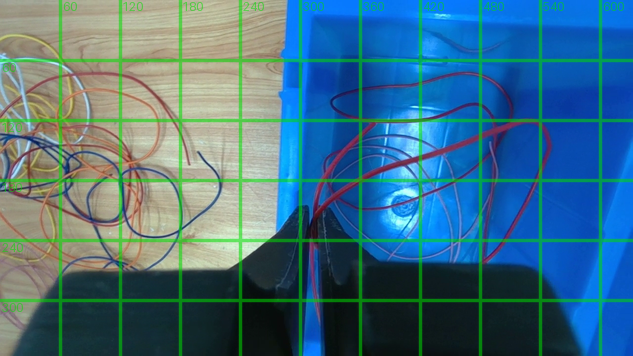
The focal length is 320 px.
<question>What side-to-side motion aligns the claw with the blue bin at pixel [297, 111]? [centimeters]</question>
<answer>0.6 cm left</answer>
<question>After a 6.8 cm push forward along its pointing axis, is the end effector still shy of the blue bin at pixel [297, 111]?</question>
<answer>no</answer>
